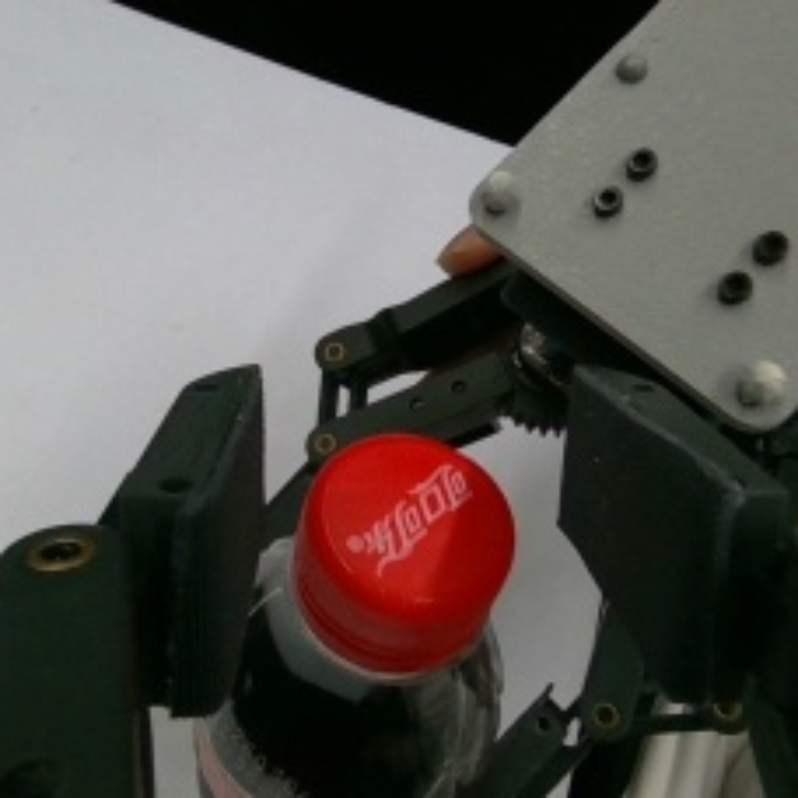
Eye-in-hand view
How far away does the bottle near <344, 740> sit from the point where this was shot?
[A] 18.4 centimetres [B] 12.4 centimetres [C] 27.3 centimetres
B
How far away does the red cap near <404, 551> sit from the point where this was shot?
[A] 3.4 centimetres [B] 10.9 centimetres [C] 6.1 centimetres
B
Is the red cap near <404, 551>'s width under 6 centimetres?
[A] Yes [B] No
A
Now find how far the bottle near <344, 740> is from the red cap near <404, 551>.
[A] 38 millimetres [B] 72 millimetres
A
